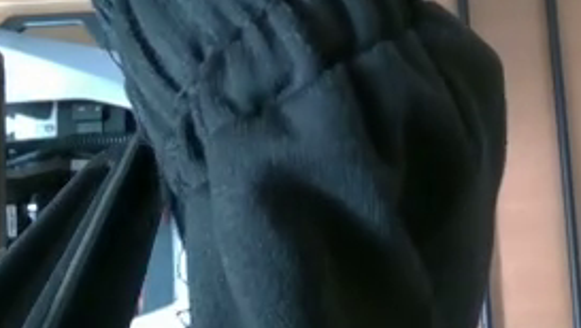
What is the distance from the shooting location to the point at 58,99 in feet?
3.42

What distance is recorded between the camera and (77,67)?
103.9 centimetres

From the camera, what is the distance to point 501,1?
123.6 centimetres

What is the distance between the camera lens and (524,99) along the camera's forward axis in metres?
1.21

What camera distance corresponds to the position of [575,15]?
1.22 m

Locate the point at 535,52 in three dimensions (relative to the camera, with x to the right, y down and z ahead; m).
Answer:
(0.450, -0.205, 1.221)

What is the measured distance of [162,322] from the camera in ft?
3.20

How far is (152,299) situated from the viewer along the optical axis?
997 mm

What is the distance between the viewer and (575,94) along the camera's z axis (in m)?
1.21

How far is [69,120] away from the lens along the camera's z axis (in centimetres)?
105.7
